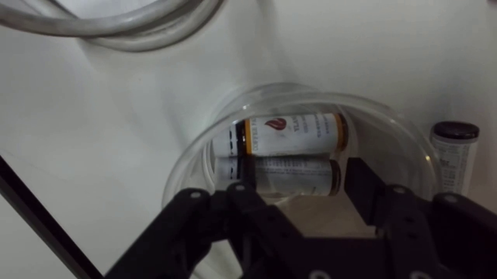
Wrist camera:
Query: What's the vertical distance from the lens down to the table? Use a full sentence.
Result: The camera is 17.4 cm above the table.
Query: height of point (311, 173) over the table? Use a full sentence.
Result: Relative to the table, the height of point (311, 173) is 2.9 cm.
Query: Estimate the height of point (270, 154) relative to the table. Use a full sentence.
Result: Measured up from the table, point (270, 154) is at 2.6 cm.
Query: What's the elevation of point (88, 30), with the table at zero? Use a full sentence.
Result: Relative to the table, the height of point (88, 30) is 1.6 cm.
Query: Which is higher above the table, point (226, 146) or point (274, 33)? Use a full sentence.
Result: The one that's higher is point (226, 146).
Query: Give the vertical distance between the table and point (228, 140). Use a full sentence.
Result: Measured up from the table, point (228, 140) is at 2.1 cm.
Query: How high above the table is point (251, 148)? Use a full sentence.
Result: Relative to the table, the height of point (251, 148) is 2.5 cm.
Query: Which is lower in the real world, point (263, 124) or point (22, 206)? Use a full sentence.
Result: The one that's lower is point (22, 206).
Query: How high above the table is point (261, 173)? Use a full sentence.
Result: Measured up from the table, point (261, 173) is at 2.7 cm.
